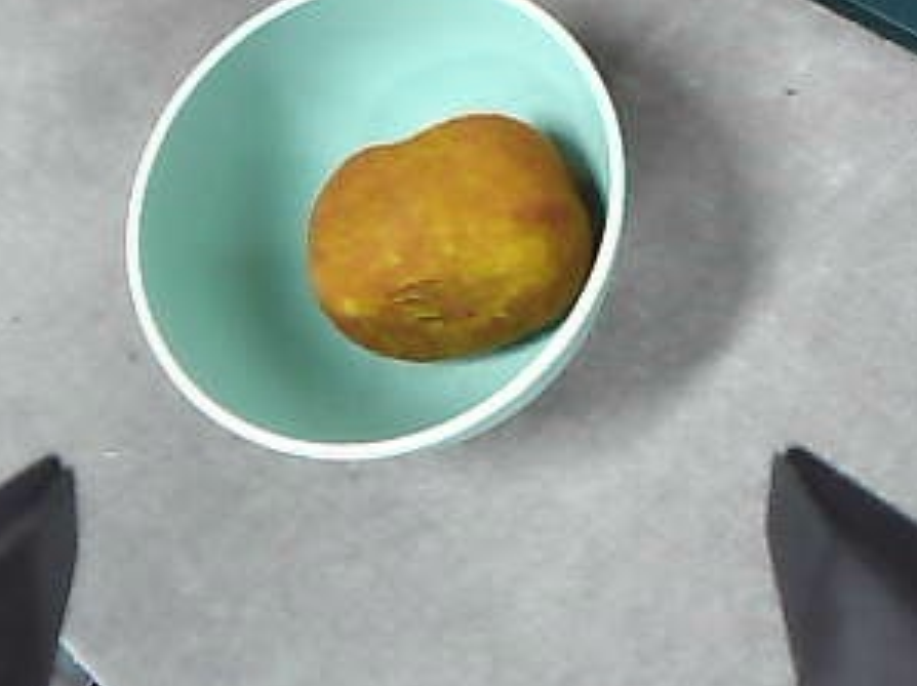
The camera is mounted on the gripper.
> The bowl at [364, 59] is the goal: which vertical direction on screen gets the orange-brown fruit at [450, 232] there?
up
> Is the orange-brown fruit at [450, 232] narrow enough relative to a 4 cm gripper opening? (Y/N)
N
